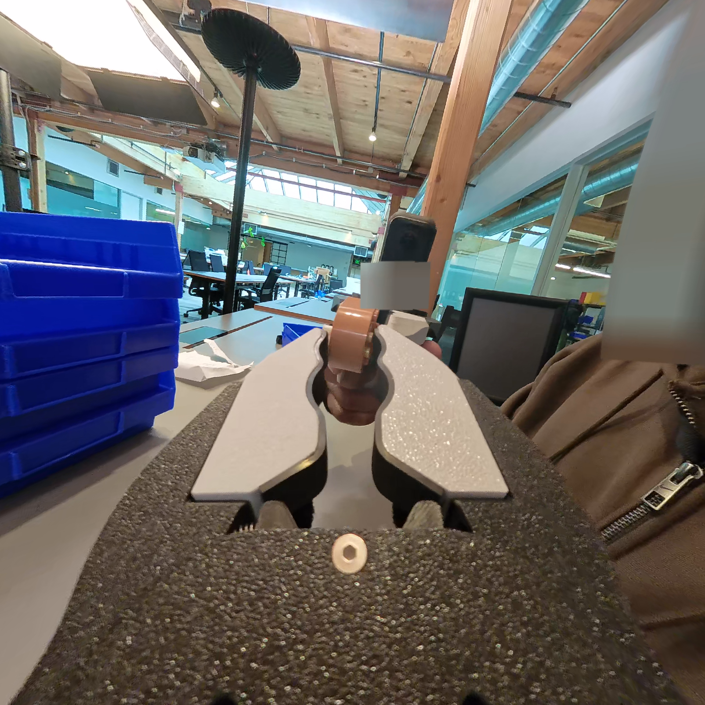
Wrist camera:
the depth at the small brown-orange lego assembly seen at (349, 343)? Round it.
around 13 centimetres
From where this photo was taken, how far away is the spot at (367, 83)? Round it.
around 371 centimetres
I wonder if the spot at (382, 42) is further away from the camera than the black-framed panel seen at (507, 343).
yes
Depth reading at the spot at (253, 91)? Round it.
around 133 centimetres
